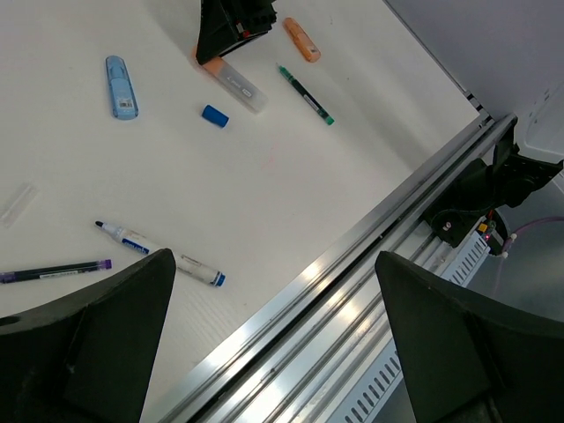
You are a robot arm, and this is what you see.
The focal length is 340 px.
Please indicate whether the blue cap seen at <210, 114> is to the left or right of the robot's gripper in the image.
left
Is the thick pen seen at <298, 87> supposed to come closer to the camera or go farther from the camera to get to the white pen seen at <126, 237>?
closer
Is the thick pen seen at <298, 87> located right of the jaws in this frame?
Yes.
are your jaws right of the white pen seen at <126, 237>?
Yes.
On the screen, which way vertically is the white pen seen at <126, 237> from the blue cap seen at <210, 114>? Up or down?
down
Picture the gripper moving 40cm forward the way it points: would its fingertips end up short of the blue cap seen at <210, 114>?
No.
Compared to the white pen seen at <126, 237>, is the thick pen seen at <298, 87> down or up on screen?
up
